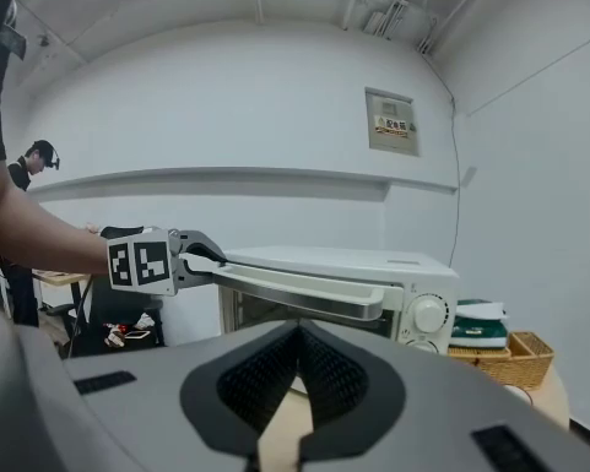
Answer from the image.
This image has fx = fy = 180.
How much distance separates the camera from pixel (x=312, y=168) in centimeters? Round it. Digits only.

115

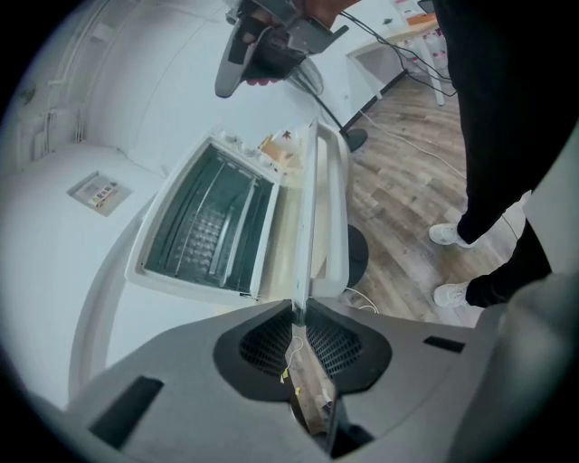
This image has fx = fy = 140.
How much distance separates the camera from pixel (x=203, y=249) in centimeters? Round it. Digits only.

44

